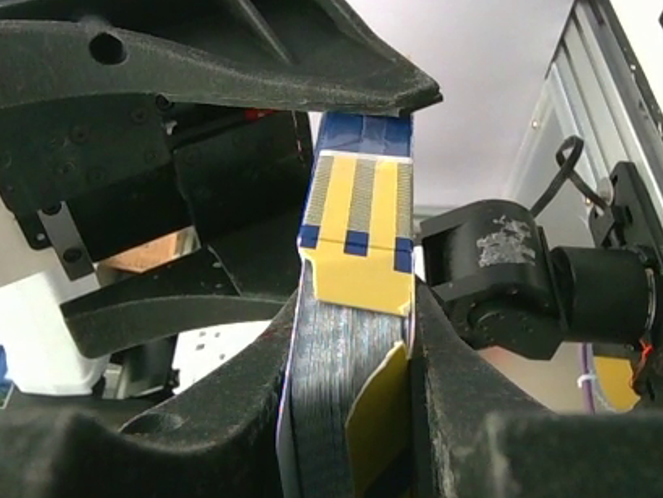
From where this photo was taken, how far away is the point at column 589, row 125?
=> 20.6 inches
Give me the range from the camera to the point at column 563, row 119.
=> 22.6 inches
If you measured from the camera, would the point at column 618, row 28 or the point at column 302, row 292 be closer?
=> The point at column 302, row 292
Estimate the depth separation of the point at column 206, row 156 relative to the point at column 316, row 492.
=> 4.9 inches
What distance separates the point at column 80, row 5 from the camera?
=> 6.7 inches
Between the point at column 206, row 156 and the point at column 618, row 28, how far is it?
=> 15.7 inches
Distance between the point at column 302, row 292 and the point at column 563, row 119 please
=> 21.0 inches
